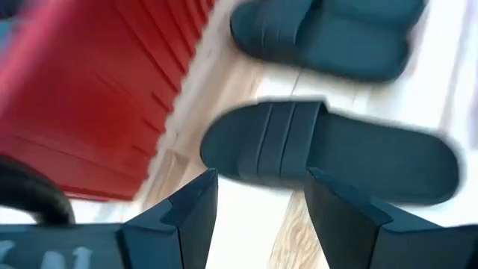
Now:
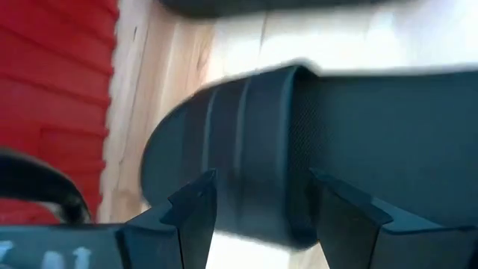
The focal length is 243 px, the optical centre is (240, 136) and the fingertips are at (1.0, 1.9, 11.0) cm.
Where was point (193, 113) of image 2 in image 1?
[248, 115]
